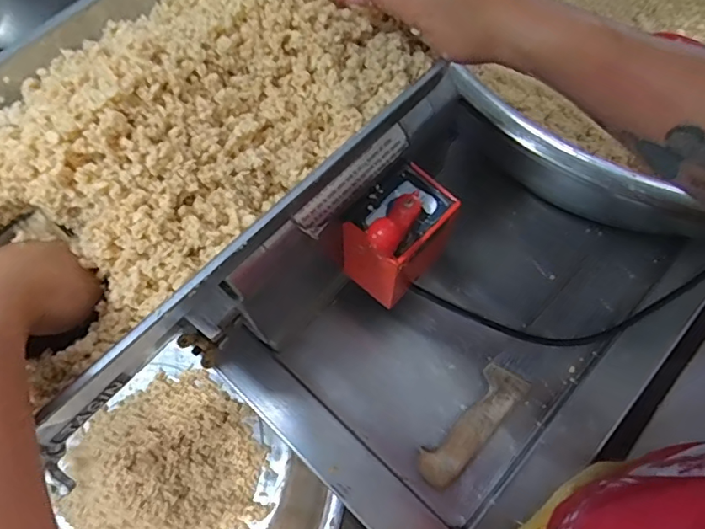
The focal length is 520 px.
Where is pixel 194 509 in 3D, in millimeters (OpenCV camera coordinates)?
(-230, 355, 752)

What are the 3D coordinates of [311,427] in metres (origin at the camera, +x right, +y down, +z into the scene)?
(-0.040, 0.156, 0.497)

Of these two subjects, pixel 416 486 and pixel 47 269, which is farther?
pixel 416 486

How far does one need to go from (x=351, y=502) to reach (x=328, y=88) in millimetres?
359

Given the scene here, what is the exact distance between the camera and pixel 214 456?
0.785 metres

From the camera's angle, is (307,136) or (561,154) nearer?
(307,136)

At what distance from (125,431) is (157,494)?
0.390ft

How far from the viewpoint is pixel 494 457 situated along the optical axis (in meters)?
0.509

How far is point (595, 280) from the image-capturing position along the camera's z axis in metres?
0.581

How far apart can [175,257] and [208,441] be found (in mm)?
583

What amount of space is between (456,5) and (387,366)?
0.360 m

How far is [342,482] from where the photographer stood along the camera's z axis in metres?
0.478

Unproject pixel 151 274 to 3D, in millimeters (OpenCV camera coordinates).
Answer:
(-109, 5, 281)

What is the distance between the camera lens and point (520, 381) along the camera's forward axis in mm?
511

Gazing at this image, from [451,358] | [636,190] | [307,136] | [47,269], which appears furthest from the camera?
[451,358]

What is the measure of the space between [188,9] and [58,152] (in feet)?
0.439

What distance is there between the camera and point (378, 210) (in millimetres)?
401

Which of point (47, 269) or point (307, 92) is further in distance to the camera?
point (307, 92)

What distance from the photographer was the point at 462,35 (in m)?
0.290

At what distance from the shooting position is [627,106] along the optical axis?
0.287 meters

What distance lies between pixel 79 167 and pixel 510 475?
443mm

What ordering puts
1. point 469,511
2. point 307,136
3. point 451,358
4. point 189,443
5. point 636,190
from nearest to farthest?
point 307,136, point 636,190, point 469,511, point 451,358, point 189,443

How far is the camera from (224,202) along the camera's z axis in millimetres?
312
